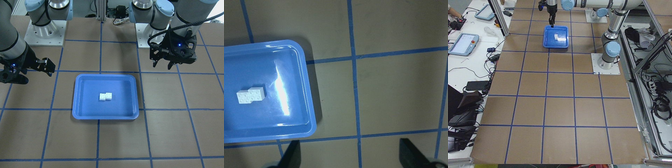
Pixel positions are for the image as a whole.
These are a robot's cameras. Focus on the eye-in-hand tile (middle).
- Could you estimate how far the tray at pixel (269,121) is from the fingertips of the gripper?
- Roughly 0.378 m.
